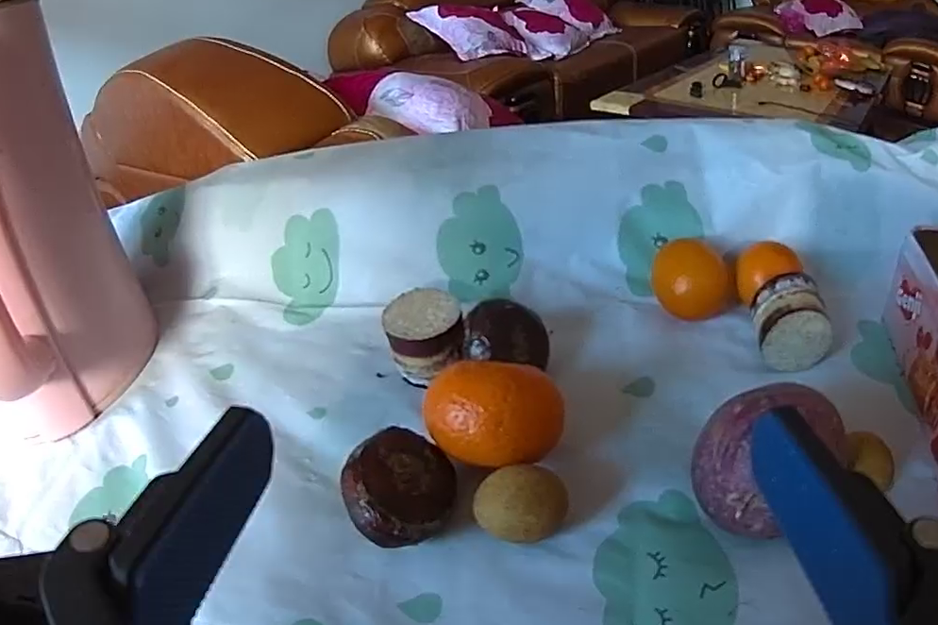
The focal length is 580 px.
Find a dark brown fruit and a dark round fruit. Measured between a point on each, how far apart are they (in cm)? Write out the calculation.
Dark brown fruit: pixel (396, 477), depth: about 17.1 cm
Dark round fruit: pixel (502, 328), depth: about 23.2 cm
Offset in the image plane: about 5.2 cm
Depth offset = 23.2 - 17.1 = 6.1 cm
Total distance = sqrt(offset in the image plane^2 + depth offset^2) = sqrt(5.2^2 + 6.1^2) = 8.0 cm
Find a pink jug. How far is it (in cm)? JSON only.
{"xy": [30, 302], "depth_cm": 19.7}
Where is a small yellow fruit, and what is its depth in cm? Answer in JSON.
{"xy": [517, 502], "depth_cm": 16.5}
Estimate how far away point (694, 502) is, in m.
0.175
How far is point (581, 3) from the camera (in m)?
3.011
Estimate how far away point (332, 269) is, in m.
0.304
